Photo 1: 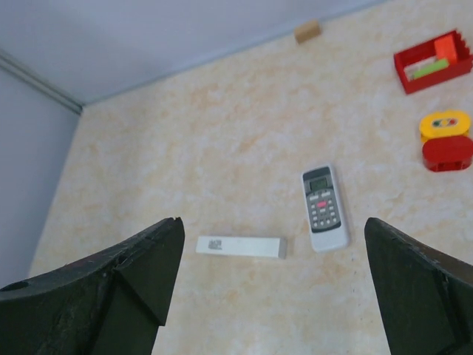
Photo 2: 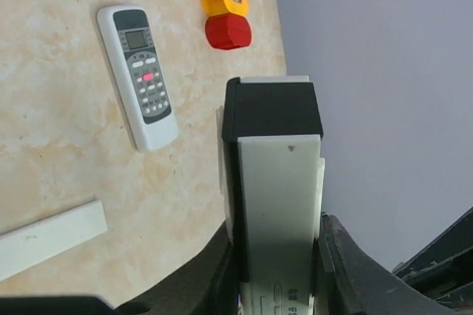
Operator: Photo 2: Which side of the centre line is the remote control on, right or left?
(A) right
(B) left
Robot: B
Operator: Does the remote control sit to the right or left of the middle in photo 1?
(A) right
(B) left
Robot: A
